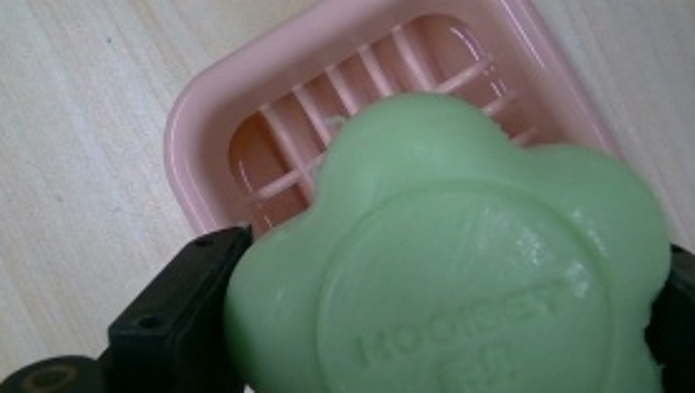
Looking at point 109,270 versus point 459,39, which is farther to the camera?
point 109,270

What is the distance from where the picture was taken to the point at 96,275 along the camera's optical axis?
0.504 ft

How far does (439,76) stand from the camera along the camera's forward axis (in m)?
0.126

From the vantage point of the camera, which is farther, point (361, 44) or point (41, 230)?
point (41, 230)

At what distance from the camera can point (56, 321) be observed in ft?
0.507

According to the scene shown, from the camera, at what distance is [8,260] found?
6.15 inches

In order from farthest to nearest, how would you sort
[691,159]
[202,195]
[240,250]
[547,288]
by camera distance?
[691,159] → [202,195] → [240,250] → [547,288]

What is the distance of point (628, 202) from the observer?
0.071 m

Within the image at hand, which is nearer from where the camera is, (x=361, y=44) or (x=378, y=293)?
(x=378, y=293)

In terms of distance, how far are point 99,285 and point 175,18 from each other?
0.076 m

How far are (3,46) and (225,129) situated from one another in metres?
0.082

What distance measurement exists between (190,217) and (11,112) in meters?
0.077

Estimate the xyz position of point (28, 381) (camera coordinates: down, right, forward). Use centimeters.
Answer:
(2.2, -3.7, 6.5)

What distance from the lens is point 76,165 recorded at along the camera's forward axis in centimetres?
15.5

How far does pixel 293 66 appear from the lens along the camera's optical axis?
119mm

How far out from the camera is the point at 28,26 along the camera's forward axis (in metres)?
0.157

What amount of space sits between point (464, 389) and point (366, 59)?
8.1cm

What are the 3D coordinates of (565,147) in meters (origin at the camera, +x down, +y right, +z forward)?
(-0.007, 0.030, 0.075)

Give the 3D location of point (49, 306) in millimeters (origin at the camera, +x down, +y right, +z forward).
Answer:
(31, -83, 155)

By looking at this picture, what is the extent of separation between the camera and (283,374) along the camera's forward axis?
7.1cm

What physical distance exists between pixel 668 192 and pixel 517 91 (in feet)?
0.183

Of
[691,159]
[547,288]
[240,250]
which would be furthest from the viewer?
[691,159]
